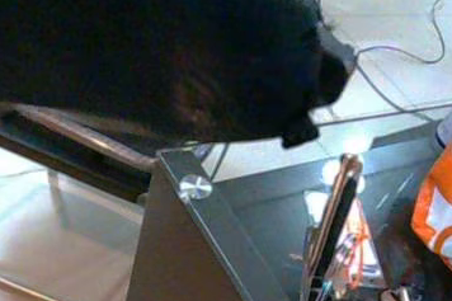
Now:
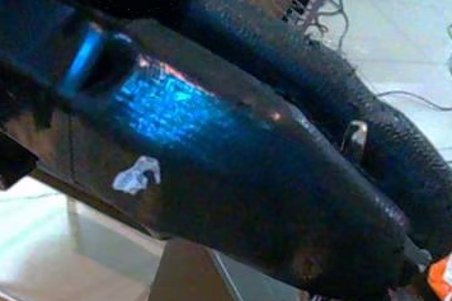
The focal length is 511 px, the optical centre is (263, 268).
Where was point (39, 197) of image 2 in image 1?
[20, 174]
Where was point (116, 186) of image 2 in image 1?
moved
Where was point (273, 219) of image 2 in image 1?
moved
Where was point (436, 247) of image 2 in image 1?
moved
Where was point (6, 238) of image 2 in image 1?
out of view
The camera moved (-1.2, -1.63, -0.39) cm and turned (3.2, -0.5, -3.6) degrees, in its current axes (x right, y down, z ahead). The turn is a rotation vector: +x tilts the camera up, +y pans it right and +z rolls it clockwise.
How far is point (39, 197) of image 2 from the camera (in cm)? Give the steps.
In image 1: (20, 174)
Lens distortion: small
Without the rotation = (20, 174) rotated by (-3.2, 0.5, 3.6) degrees = (33, 189)
Disparity in y = 189 - 197 = -8 px, too small to triangulate
Estimated depth ≈ 110.8 cm
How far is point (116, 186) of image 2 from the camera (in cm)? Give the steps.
In image 1: it moved, so can't triangulate
Estimated depth ≈ 6.7 cm
